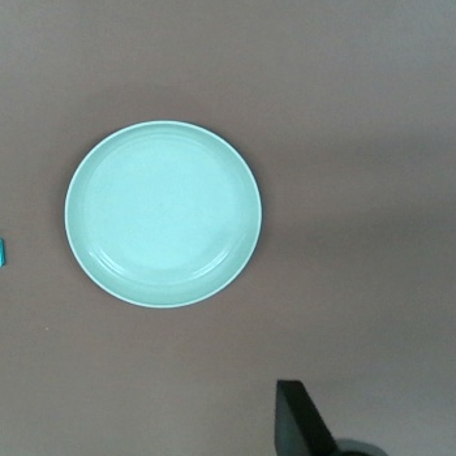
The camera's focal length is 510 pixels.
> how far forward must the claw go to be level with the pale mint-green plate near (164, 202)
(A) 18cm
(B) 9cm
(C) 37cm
C
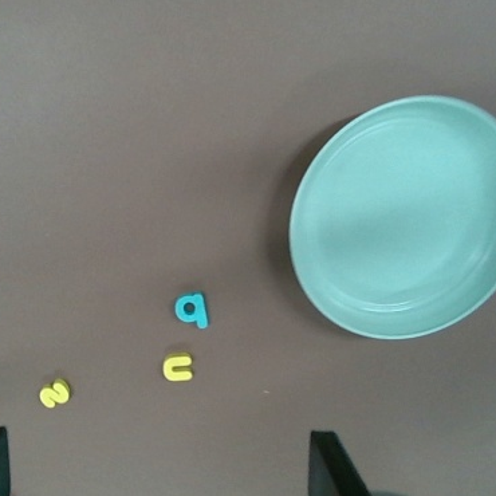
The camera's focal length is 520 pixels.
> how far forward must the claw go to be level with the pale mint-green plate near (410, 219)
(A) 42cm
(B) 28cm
B
